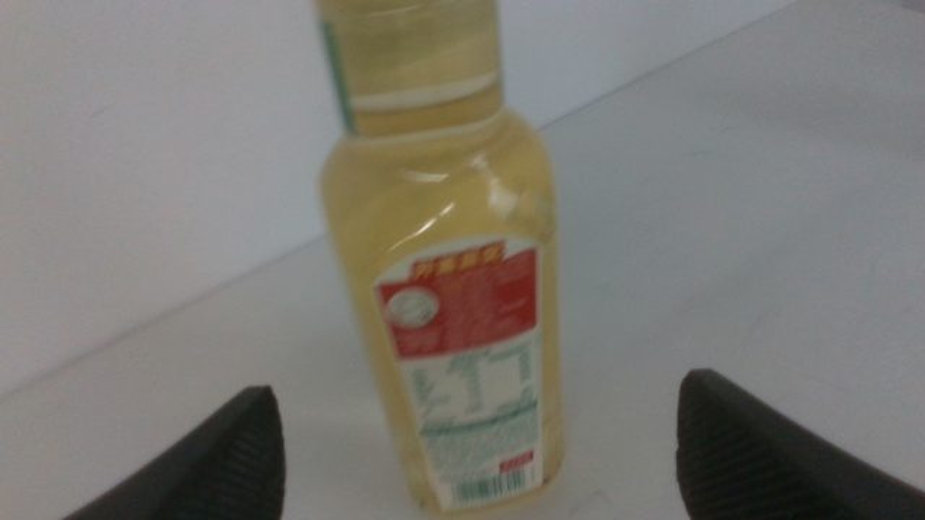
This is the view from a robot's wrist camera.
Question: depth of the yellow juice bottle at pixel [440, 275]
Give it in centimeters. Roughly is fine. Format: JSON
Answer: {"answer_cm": 16}

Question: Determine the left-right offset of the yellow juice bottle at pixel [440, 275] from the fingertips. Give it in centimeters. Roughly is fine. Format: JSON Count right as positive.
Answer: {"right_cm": -1}

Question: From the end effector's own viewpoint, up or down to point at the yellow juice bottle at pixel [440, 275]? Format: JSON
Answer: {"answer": "up"}

